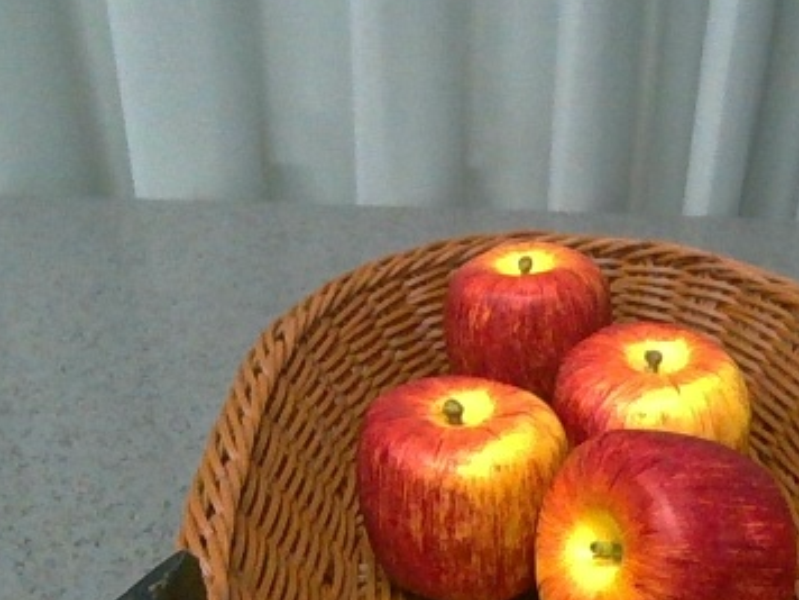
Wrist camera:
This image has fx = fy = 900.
[request] Looking at the image, is the red-yellow apple @ [667, 549] situated on the gripper's left or right?
[reply] right
